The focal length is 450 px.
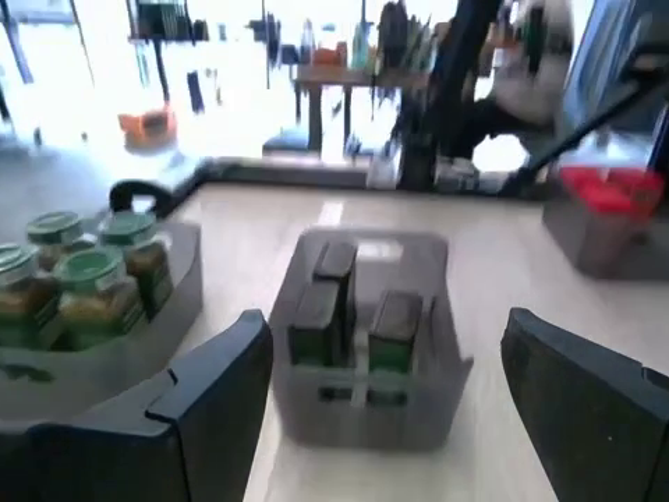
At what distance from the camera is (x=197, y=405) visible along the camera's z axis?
0.210 ft

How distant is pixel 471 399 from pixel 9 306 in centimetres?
39.9

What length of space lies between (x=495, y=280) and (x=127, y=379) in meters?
0.463

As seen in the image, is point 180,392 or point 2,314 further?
point 2,314

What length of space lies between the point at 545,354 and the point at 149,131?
4.195 m

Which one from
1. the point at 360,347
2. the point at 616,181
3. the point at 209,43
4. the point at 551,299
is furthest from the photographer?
the point at 209,43

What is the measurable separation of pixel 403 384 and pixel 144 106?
4006 millimetres

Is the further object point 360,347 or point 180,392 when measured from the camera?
point 360,347

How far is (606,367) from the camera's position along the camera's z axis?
0.238 feet

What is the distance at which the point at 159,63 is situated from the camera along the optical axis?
3.464 meters

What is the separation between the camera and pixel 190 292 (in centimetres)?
49.5

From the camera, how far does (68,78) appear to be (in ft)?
12.544

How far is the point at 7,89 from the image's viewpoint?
3.873m

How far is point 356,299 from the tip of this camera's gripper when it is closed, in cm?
36.2

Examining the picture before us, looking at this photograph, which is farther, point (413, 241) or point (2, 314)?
point (413, 241)

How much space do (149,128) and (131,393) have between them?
4.177 meters

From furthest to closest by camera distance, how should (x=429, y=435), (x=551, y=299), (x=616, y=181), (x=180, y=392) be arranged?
(x=616, y=181)
(x=551, y=299)
(x=429, y=435)
(x=180, y=392)

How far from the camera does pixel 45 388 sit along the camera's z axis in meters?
0.341

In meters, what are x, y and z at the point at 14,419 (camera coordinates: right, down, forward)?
(-0.254, 0.133, 0.358)

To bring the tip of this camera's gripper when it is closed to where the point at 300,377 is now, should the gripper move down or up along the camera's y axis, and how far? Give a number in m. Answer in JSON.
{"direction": "down", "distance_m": 0.066}

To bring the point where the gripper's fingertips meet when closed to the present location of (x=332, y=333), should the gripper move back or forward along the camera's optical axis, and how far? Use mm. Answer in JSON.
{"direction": "forward", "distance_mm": 248}

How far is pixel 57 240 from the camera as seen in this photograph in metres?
0.383

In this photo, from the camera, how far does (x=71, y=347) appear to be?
39.8cm

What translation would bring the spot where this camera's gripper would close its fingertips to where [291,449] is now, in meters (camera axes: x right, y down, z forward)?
(-0.046, 0.139, 0.251)

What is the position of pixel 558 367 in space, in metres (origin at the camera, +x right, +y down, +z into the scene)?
(0.040, 0.021, 0.080)

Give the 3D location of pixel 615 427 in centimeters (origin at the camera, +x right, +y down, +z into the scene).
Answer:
(4.2, 2.7, 6.6)

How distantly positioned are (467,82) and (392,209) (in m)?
0.265
